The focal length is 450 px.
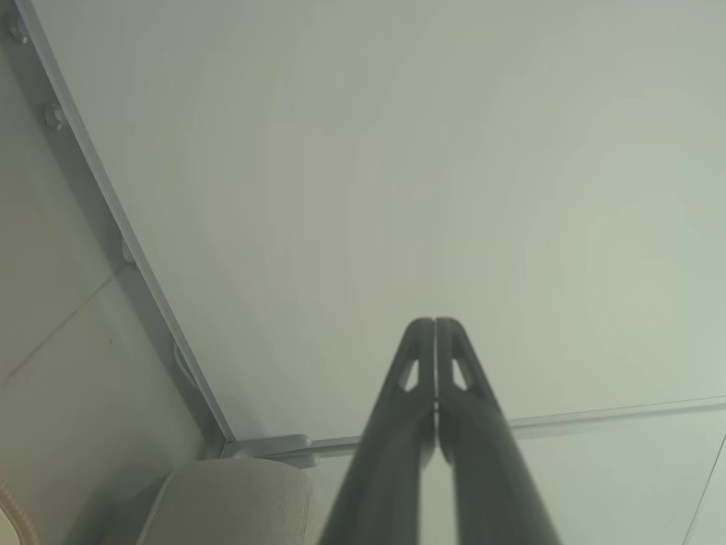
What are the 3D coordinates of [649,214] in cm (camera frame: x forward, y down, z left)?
(64.9, -9.1, -44.9)

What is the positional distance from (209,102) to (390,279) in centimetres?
37.4

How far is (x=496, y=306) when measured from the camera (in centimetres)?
78.6

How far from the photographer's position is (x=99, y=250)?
0.797m

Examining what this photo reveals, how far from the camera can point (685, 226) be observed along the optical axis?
0.649 meters

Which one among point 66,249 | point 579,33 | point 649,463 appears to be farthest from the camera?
point 649,463

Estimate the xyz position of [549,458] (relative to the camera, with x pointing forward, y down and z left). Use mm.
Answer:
(976, 426, -420)

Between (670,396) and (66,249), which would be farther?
(670,396)

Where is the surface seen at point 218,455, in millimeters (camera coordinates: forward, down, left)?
(1033, 393, 305)

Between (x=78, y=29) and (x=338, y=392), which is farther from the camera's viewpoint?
(x=338, y=392)

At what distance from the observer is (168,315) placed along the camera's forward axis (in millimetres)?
864

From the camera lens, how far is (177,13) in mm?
589

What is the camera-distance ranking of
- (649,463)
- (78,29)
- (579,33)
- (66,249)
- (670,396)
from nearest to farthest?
(579,33) < (78,29) < (66,249) < (670,396) < (649,463)

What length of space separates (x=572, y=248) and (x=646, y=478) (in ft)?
2.276

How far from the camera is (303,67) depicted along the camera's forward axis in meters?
0.606

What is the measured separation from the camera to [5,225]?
0.629 meters

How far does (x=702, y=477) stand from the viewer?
96.9cm

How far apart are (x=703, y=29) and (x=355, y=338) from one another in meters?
0.721

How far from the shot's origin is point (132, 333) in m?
0.847

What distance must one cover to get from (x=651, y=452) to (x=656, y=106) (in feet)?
2.582

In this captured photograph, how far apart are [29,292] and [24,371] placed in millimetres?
101

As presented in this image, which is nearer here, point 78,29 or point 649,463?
point 78,29

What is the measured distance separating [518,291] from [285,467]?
467mm
